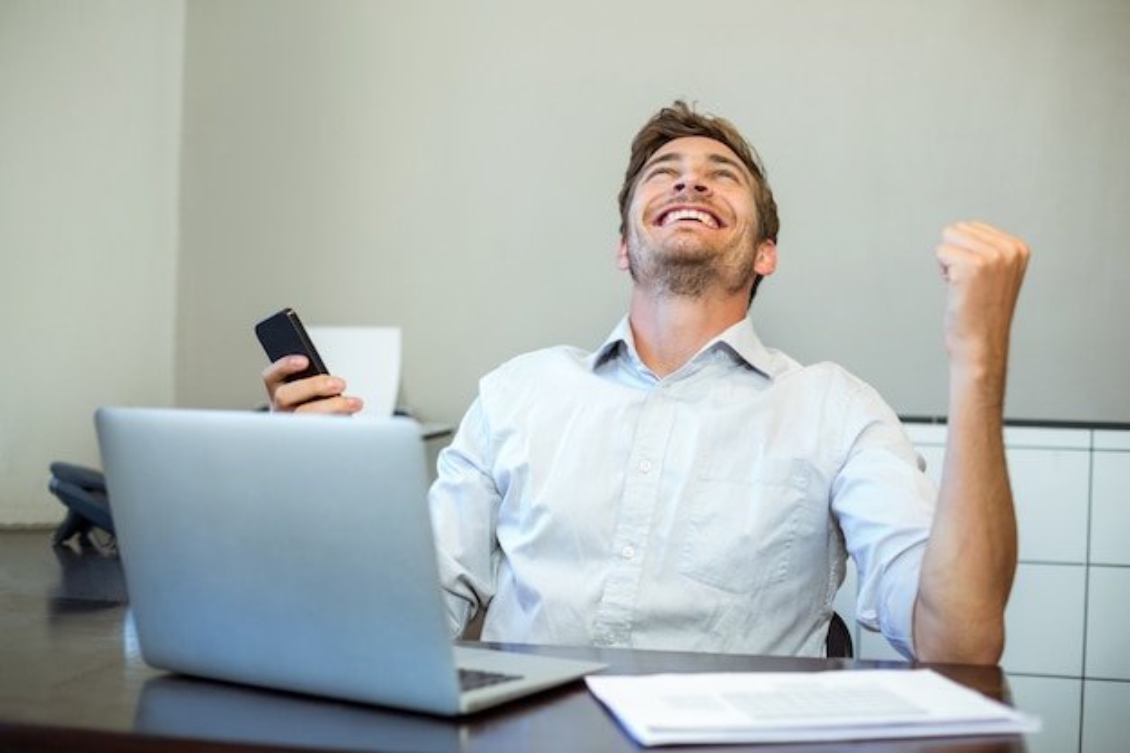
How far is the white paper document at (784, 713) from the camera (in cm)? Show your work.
Endpoints: (607, 710), (999, 702)
Real size: about 28.6 cm
Size in the image = sqrt((999 - 607)^2 + (710 - 702)^2) = 392 px
Focal length: about 1230 px
Distance = focal length * real size / size in the image = 1230 * 28.6 / 392 = 89.7 cm
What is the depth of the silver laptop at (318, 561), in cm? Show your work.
Endpoints: (139, 646), (602, 665)
Real size: about 35.0 cm
Size in the image = sqrt((602 - 139)^2 + (665 - 646)^2) = 463 px
Distance = focal length * real size / size in the image = 1230 * 35.0 / 463 = 93.0 cm
